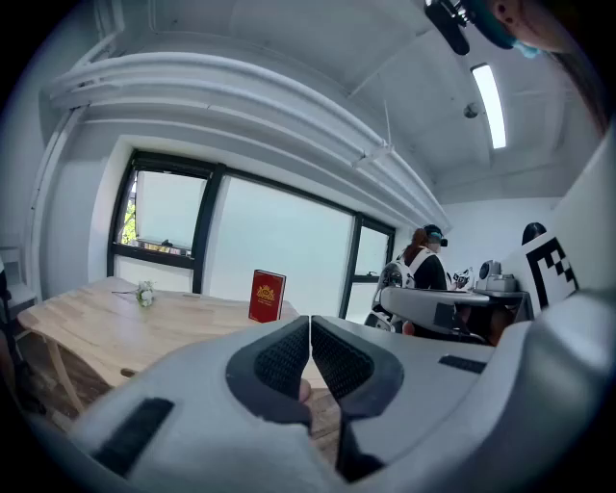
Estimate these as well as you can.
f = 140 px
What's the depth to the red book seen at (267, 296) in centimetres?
~70 cm
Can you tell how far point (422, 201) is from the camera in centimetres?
~156 cm
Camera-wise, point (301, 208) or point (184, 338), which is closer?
point (184, 338)
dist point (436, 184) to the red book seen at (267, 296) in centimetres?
~378 cm
